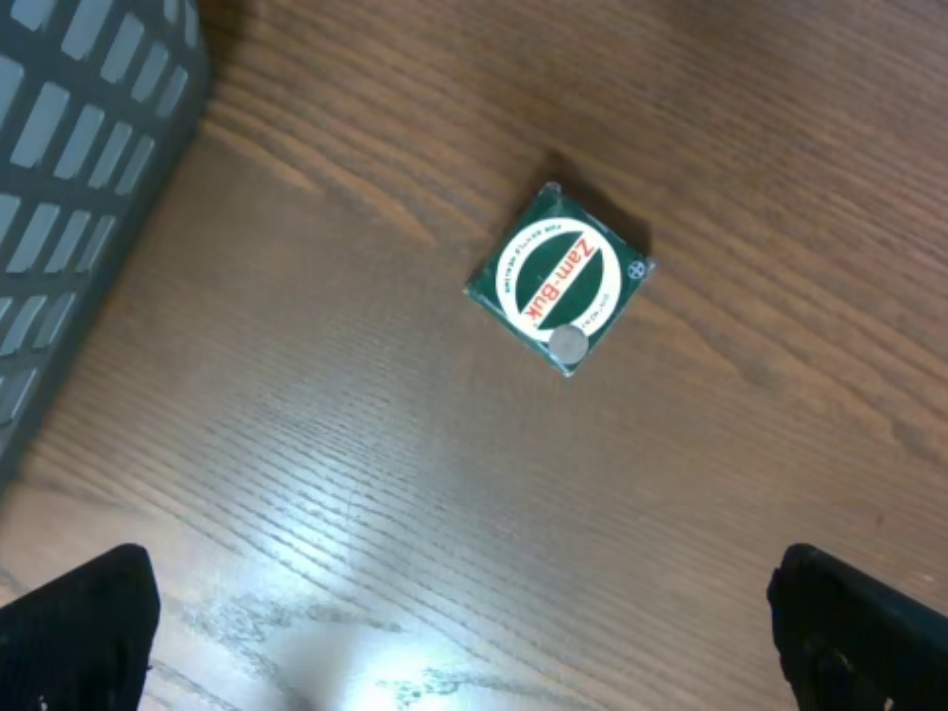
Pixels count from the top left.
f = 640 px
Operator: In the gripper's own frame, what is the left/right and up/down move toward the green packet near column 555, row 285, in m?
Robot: right: 0.045 meters, down: 0.026 meters
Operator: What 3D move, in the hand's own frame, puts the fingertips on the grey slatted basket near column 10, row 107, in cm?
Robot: left: 12.4 centimeters, up: 5.7 centimeters, forward: 11.8 centimeters
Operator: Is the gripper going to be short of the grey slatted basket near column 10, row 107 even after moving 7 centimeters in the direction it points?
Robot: yes
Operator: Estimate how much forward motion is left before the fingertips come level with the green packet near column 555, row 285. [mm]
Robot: 203 millimeters
